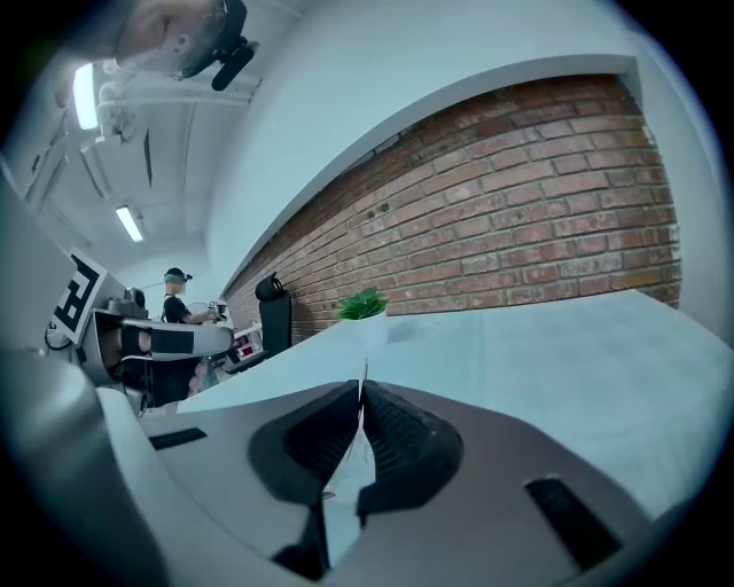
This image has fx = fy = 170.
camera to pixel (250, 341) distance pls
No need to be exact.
Roughly 1.55 metres from the viewpoint.

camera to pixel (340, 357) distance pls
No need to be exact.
Roughly 0.48 metres from the viewpoint.

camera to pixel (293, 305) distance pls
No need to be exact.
Roughly 1.26 metres from the viewpoint.

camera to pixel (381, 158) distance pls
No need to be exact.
Roughly 0.58 metres from the viewpoint.

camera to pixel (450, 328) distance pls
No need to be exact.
Roughly 0.46 metres from the viewpoint.

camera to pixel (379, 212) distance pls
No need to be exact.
Roughly 0.65 metres from the viewpoint.

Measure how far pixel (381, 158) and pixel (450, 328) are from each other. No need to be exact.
I'd say 0.66 metres.

